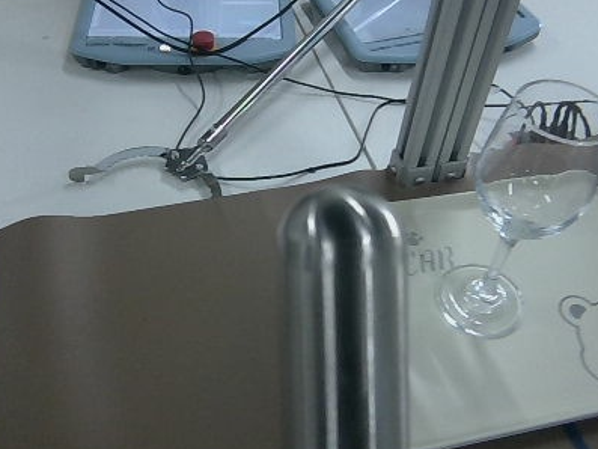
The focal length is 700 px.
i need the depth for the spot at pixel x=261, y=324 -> 54.2 cm, roughly.
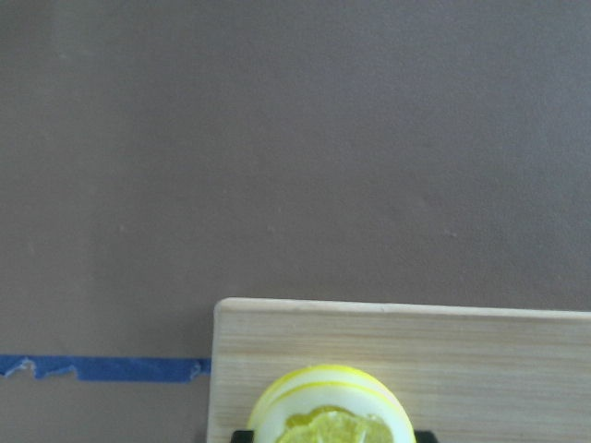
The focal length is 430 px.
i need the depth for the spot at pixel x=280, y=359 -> 16.3 cm, roughly.
